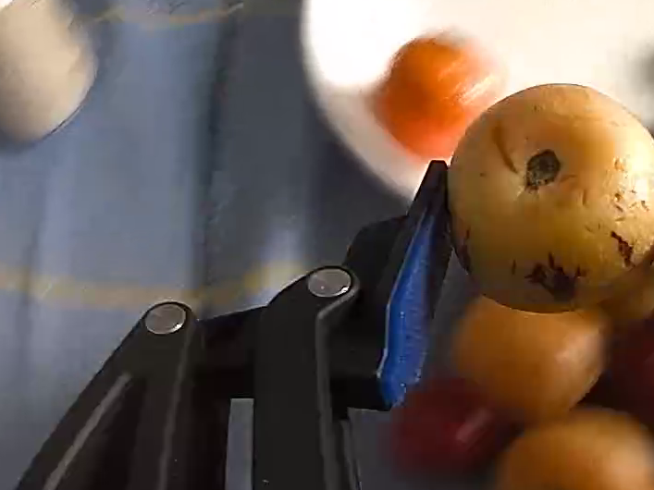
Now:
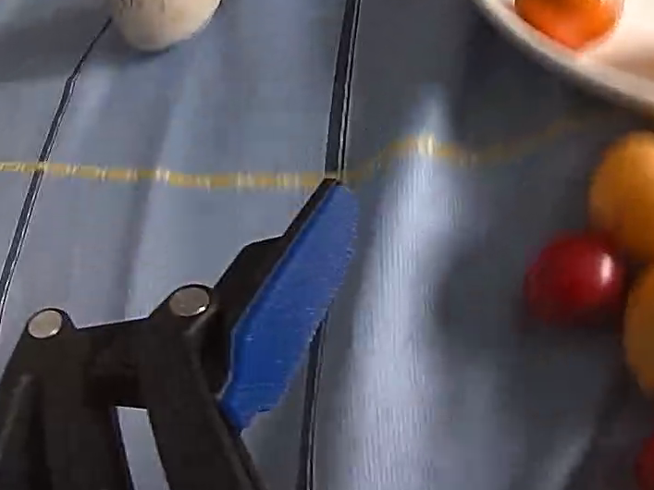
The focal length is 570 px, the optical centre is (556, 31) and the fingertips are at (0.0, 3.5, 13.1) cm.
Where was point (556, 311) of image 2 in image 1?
[426, 462]
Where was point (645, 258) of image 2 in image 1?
[513, 418]
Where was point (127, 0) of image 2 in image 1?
out of view
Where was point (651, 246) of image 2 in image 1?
[518, 407]
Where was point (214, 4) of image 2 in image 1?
[87, 82]
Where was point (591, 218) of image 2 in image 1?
[458, 369]
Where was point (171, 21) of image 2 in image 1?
[37, 114]
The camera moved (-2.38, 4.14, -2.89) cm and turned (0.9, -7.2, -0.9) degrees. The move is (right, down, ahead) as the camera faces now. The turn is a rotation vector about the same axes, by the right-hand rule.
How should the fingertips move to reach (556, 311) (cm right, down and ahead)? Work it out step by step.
In image 1: (426, 462)
Lens distortion: too large to triangulate
Depth ≈ 15.2 cm
Right of the camera ≈ 0.0 cm
Down from the camera ≈ 8.2 cm
From the fingertips = (right, down, depth) − fingertips = (0.0, 8.2, 15.2) − (0.0, 3.5, 13.1) = (0.0, 4.7, 2.1) cm
Between the fingers? no
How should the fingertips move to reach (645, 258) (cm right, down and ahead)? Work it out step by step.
In image 1: (513, 418)
Lens distortion: too large to triangulate
Depth ≈ 15.9 cm
Right of the camera ≈ 2.6 cm
Down from the camera ≈ 6.8 cm
From the fingertips = (right, down, depth) − fingertips = (2.6, 6.8, 15.9) − (0.0, 3.5, 13.1) = (2.6, 3.3, 2.8) cm
Between the fingers? no
